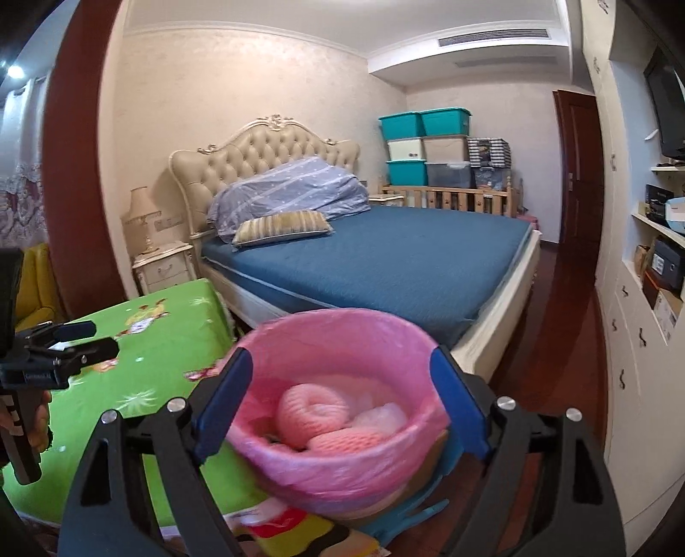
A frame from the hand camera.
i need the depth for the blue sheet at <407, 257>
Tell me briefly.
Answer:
I'd estimate 3.3 feet.
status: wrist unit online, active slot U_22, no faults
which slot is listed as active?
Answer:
U_22
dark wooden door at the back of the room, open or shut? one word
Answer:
Shut
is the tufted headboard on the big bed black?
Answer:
No, it's cream.
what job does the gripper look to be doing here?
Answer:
It seems to be holding or moving a bin with a plastic liner in a bedroom.
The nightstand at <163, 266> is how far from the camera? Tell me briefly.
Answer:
That's 4.9 feet.
